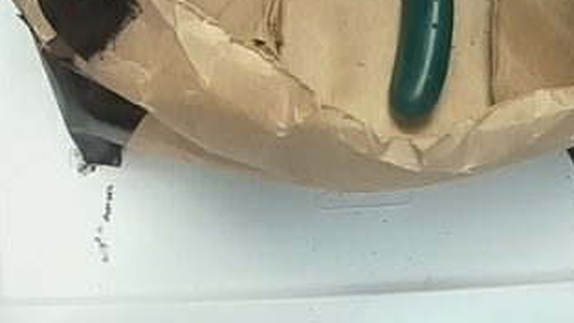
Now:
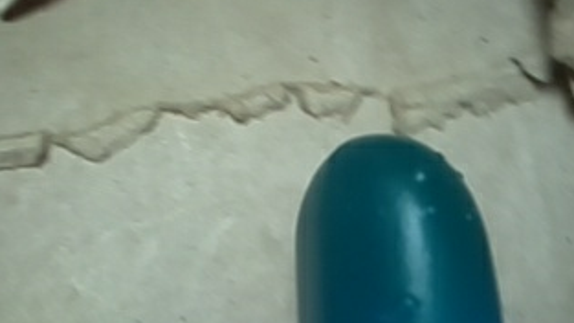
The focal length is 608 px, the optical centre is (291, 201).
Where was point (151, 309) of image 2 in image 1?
[357, 5]
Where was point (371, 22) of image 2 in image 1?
out of view
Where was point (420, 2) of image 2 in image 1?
out of view
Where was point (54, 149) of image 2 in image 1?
out of view
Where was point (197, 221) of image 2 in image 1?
out of view
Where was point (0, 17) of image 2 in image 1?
out of view
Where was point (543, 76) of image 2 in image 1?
out of view
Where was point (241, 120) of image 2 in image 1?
out of view
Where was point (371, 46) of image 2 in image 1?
out of view
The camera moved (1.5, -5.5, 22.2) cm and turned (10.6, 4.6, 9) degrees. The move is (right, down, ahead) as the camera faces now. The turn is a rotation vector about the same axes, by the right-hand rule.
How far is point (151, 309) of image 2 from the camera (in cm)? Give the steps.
Match in image 1: (357, 5)
Lens distortion: small
Without the rotation = (357, 5) rotated by (-10.6, -4.6, -9) degrees = (285, 120)
Shift in y = 120 − 309 = -189 px
Pixels from centre = 120 − 201 = -81 px
Depth = (focal length × move down − pixels from centre × move ahead) ÷ shift = (608 × (-5.5) − (-81) × 22.2) ÷ (-189) = (-3344 − (-1798.2)) ÷ (-189) = -1545.8 ÷ (-189) = 8.2 cm
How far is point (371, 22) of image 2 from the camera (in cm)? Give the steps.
Match in image 1: out of view, so can't triangulate
Estimated depth ≈ 9.0 cm
